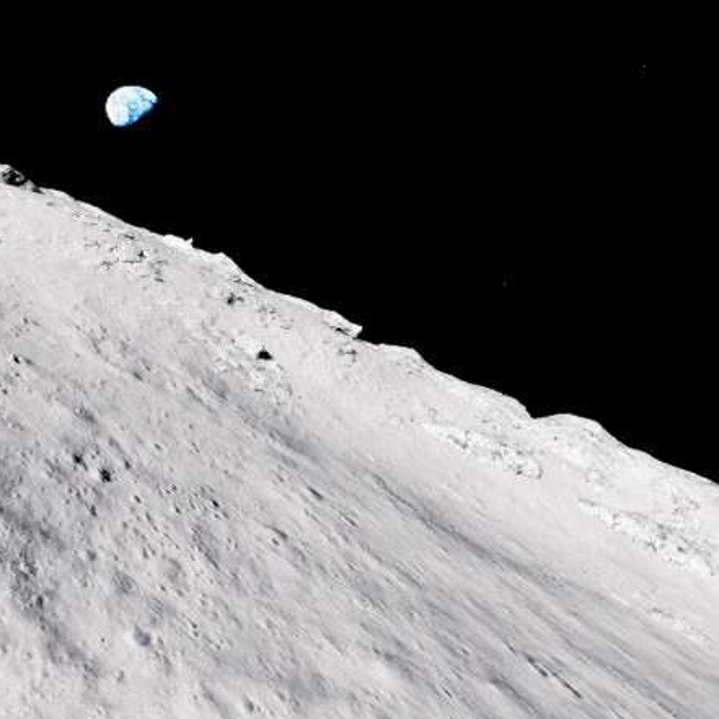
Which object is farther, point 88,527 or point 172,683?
point 88,527

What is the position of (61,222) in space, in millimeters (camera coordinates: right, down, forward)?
(-26886, -12558, 47731)

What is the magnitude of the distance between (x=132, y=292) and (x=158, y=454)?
79.1 feet

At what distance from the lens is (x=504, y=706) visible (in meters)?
15.5

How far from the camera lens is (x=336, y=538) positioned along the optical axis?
21.1 m

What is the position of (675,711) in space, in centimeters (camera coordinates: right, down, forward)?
(1247, 1371, 2119)

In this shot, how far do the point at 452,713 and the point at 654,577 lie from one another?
114 ft

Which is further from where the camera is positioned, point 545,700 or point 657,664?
point 657,664

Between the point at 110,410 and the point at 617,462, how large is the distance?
2272 inches

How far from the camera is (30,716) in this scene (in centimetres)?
940

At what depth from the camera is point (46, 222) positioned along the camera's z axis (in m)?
45.8

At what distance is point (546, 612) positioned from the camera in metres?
25.7

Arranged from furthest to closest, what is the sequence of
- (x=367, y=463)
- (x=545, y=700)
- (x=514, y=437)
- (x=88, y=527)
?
(x=514, y=437), (x=367, y=463), (x=545, y=700), (x=88, y=527)

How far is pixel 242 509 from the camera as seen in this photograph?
19538 mm

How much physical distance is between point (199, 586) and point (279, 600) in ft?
7.76

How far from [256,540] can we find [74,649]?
7383 millimetres

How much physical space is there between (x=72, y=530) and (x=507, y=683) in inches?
528

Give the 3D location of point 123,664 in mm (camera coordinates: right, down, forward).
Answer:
(-4624, 5959, 11155)

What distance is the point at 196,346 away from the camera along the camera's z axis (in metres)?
38.7

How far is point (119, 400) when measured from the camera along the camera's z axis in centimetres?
2324

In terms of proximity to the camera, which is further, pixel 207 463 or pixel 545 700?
pixel 207 463

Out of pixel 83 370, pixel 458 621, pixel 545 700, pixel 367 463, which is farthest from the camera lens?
pixel 367 463

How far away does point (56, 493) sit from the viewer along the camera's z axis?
15021 millimetres
